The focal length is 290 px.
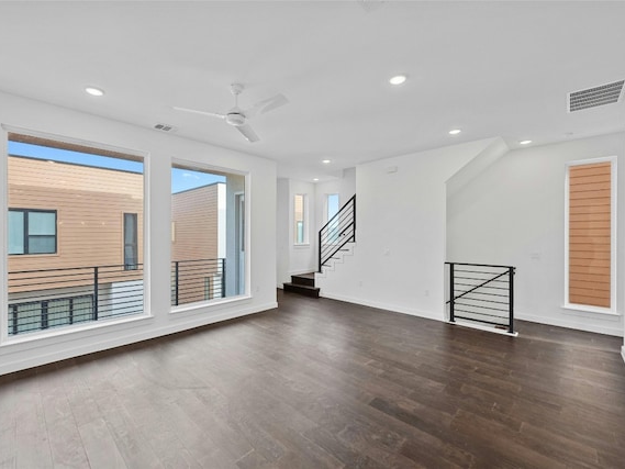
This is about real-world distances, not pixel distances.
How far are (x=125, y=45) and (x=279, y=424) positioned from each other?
3.32 m

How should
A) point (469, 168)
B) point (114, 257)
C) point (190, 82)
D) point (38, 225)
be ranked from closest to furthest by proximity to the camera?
point (190, 82) < point (38, 225) < point (114, 257) < point (469, 168)

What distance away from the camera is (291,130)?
170 inches

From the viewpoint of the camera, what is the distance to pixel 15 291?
11.1 feet

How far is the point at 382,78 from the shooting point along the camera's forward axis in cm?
289

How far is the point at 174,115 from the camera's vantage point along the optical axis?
12.3 ft

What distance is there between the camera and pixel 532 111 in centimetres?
377

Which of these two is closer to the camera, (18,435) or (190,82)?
(18,435)

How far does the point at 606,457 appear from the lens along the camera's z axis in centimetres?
210

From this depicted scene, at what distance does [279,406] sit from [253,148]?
4.17 meters

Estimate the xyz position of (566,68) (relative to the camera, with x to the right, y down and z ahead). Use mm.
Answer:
(2332, -1529, 2786)

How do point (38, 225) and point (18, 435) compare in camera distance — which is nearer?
point (18, 435)

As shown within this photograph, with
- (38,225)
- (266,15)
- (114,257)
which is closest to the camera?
(266,15)

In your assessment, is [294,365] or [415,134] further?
[415,134]

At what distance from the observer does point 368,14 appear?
80.4 inches

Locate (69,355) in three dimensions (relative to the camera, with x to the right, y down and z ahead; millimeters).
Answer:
(-3013, 1498, 3482)

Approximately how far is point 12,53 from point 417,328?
5855 millimetres

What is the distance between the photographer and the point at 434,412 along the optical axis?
8.38ft

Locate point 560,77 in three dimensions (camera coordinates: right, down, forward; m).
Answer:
(2.41, -1.53, 2.94)

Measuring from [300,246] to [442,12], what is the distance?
7.28 m

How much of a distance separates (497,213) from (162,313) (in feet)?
20.4

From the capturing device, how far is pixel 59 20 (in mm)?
2029

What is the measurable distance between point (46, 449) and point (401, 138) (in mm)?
5383
